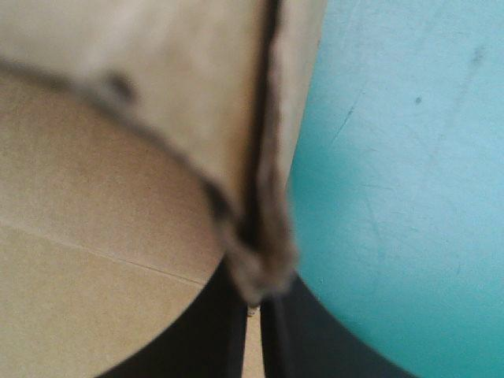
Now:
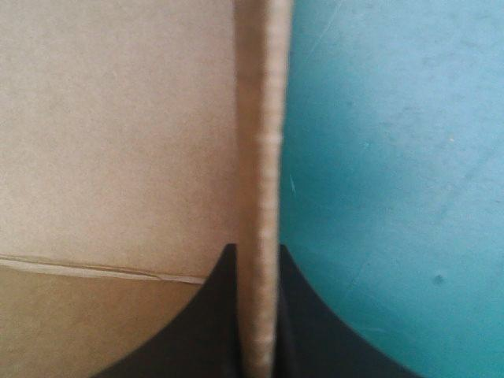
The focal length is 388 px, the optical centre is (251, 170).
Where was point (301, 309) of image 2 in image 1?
on the gripper
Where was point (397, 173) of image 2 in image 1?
[388, 13]
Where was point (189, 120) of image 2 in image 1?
out of view
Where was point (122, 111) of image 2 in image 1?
out of view
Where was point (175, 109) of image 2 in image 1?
out of view
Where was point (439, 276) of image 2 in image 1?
[421, 100]
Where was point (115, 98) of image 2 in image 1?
out of view
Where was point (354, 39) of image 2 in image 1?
out of view
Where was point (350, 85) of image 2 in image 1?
out of view
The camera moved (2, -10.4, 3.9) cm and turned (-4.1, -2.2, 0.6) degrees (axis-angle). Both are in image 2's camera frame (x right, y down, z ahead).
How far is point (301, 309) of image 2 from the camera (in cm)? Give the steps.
Same point in image 1: it moves with the camera, so can't triangulate
Depth ~ 8.3 cm
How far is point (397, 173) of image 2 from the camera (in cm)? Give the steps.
Same point in image 1: (388, 13)
Lens distortion: small
Corrected for the turn = (388, 13) rotated by (4.1, 2.2, -0.6) degrees = (408, -25)
Parallax in y = -25 - 173 = -198 px
Pixels from centre = -25 - 170 = -195 px
Depth = (focal length * move down - pixels from centre * move ahead) / parallax = (388 * (-10.4) - (-195) * 3.9) / (-198) = (-4035.2 - (-760.5)) / (-198) = -3274.7 / (-198) = 16.5 cm
